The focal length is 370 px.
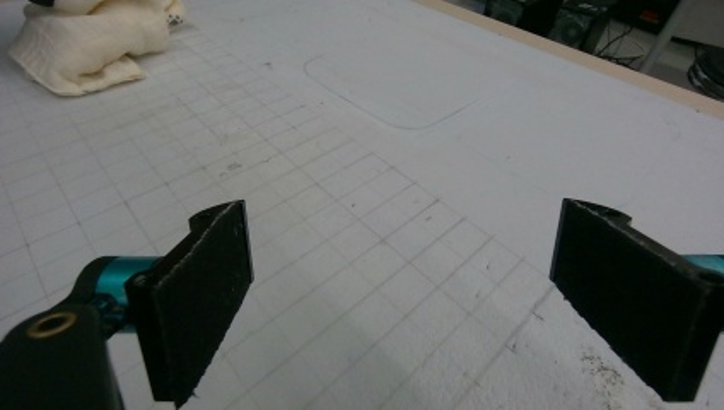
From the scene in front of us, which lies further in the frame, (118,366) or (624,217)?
(118,366)

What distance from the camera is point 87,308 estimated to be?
2.34 inches

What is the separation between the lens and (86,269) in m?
0.07

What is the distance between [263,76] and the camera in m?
0.33

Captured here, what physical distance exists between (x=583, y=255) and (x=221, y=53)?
0.36 metres

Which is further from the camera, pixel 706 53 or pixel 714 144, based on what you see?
pixel 706 53

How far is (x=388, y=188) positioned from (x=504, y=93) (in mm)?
165

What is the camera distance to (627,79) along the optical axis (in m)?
0.35

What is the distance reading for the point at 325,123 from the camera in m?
0.28

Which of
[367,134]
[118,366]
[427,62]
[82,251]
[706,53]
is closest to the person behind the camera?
[118,366]

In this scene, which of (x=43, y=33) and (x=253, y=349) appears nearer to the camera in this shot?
(x=253, y=349)

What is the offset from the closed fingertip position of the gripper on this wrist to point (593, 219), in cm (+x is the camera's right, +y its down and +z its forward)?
(4.5, -0.3, -2.6)

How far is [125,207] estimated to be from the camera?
8.28 inches

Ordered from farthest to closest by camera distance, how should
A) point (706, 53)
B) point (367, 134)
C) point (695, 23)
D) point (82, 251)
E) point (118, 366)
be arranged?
1. point (695, 23)
2. point (706, 53)
3. point (367, 134)
4. point (82, 251)
5. point (118, 366)

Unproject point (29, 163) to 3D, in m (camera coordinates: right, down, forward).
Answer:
(-0.210, -0.026, 0.234)

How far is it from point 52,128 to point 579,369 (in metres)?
0.35

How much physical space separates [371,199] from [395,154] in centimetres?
4.7

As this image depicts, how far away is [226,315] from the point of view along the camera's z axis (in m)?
0.09

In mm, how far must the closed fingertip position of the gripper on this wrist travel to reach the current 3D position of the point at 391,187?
121

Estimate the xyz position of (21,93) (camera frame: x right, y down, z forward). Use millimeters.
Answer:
(-266, -87, 289)

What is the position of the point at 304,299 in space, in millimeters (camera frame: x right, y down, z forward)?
(-27, 45, 175)

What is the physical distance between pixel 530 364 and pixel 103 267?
0.523ft

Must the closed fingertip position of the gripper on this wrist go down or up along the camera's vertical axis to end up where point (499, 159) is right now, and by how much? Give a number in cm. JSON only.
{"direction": "up", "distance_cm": 3.7}

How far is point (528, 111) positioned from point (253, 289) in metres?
0.25

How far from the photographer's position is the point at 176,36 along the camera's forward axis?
37.5cm

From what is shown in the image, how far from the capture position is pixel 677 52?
172.0 cm

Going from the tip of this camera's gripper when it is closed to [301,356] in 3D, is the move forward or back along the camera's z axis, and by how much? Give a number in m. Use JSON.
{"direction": "forward", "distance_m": 0.043}
